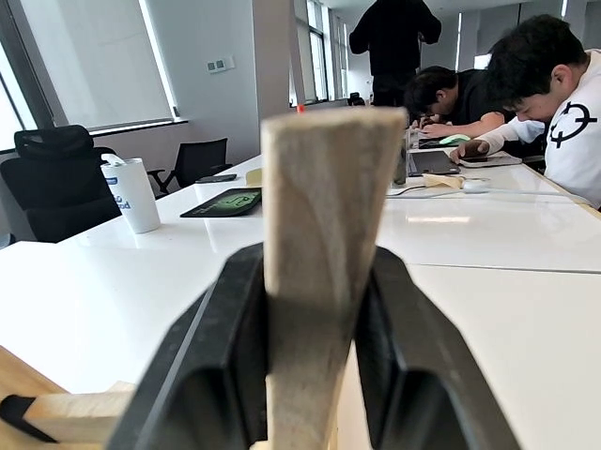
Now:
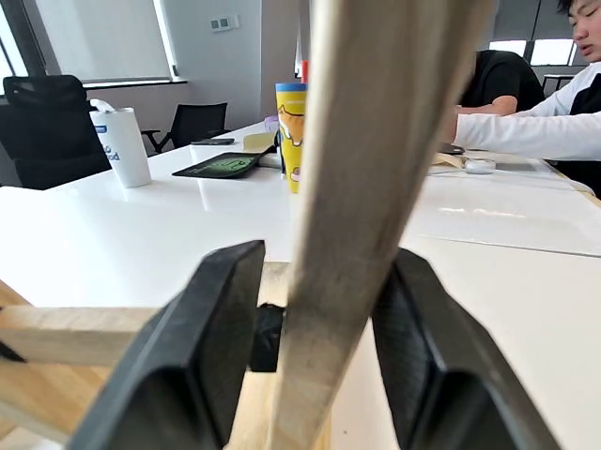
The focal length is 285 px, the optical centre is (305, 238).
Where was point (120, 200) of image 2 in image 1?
[132, 247]
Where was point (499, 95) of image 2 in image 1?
[484, 112]
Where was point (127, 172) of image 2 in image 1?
[137, 219]
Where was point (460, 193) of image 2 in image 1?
[461, 215]
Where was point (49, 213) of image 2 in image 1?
[65, 266]
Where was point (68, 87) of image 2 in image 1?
[75, 137]
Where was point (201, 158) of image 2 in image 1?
[206, 197]
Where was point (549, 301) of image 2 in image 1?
[559, 326]
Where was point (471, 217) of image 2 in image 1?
[474, 240]
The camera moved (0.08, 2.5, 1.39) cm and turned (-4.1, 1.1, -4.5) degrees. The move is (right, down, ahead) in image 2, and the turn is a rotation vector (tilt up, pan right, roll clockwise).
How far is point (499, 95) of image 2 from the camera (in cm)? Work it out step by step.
Same point in image 1: (484, 112)
Lens distortion: small
Corrected for the turn = (484, 112) rotated by (4.1, -1.1, 4.5) degrees = (493, 103)
Shift in y = 103 - 95 = 8 px, too small to triangulate
Estimated depth: about 115.8 cm
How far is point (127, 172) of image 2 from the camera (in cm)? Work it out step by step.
Same point in image 1: (137, 219)
Lens distortion: small
Corrected for the turn = (137, 219) rotated by (4.1, -1.1, 4.5) degrees = (131, 184)
Shift in y = 184 - 172 = 12 px
Pixels from centre = 184 - 238 = -54 px
Depth = (focal length * move down - pixels from centre * move ahead) / shift = (285 * 2.5 - (-54) * 1.39) / 12 = (712.5 - (-75.06)) / 12 = 787.56 / 12 = 65.6 cm
